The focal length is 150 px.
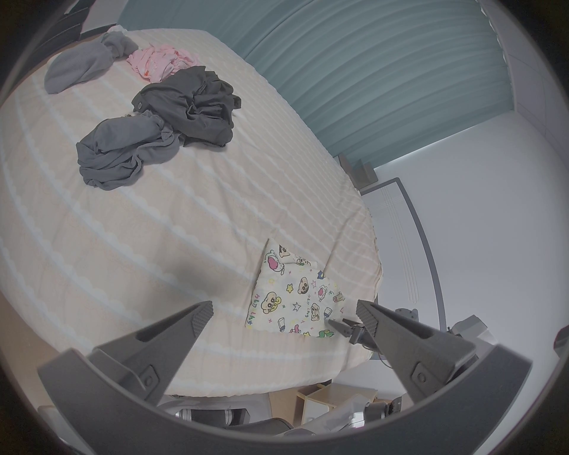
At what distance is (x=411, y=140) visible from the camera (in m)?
1.193

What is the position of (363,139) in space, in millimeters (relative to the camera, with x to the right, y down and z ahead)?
(821, -905, 1348)

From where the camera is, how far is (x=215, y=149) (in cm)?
34.9

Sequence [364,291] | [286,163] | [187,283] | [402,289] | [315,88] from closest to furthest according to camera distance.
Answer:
1. [187,283]
2. [286,163]
3. [364,291]
4. [402,289]
5. [315,88]

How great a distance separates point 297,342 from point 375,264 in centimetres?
66.7

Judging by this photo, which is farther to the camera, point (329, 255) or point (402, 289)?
point (402, 289)

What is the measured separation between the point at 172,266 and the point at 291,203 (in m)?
0.397

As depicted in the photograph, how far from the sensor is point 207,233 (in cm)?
27.7

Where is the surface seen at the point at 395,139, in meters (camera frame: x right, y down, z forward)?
(1.153, -0.917, 1.238)

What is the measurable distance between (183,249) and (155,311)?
0.112 metres

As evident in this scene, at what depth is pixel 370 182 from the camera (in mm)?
1433

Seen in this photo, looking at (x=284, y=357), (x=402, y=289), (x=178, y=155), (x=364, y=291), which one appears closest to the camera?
(x=178, y=155)

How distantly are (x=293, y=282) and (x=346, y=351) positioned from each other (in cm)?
47.0

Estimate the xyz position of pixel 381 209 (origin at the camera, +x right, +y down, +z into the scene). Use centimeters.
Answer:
(87.7, -16.1, 123.4)

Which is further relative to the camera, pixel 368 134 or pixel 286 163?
pixel 368 134

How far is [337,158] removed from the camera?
5.137ft

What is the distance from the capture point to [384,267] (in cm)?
98.3

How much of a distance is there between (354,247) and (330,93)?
1287 mm

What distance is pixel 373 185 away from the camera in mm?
1430

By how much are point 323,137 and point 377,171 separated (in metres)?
0.706

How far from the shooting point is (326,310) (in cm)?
41.7

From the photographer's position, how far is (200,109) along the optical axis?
28.5 cm

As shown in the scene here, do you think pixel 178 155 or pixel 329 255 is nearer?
pixel 178 155
